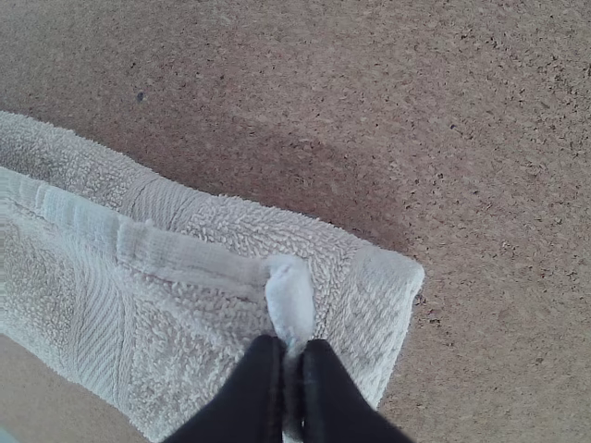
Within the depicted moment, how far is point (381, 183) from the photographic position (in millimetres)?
141

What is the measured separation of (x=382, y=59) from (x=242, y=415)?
0.108 m

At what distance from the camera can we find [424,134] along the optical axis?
13.5cm

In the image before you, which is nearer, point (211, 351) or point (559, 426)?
point (211, 351)

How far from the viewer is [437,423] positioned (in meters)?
0.148

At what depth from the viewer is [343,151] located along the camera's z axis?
0.471 ft

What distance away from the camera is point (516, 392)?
0.449 feet

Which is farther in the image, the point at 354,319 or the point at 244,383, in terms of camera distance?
the point at 354,319

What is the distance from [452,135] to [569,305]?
0.199 ft

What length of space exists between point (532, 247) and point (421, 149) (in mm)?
42

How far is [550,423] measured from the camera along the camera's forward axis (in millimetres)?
134

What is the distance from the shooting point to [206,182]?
160mm

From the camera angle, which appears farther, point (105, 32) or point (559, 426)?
point (105, 32)

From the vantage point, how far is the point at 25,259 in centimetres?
12.3

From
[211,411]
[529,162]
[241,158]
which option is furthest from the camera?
[241,158]

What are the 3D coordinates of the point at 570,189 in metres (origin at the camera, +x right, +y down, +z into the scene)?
(0.076, -0.009, 0.122)

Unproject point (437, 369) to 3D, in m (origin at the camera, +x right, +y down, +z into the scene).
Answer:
(0.043, 0.045, 0.145)

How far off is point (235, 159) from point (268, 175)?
1.2cm

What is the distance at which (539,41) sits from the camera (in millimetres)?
118

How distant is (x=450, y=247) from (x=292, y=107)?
0.061 meters

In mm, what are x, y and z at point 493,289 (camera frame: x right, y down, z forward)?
(56, 19, 135)

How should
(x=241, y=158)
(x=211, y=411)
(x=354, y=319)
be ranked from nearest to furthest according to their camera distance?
(x=211, y=411) < (x=354, y=319) < (x=241, y=158)
